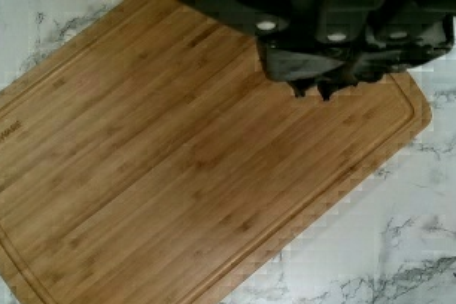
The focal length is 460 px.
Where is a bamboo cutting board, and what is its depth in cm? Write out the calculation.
Location: (170, 179)
Edges: (83, 31), (271, 257)
Apparent size = sqrt((271 - 83)^2 + (257 - 31)^2) = 294 px
Actual size: about 29.6 cm
Distance = focal length * actual size / apparent size = 460 * 29.6 / 294 = 46.3 cm
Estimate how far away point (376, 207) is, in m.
0.441
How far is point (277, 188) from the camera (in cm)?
43.2
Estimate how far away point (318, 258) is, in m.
0.434
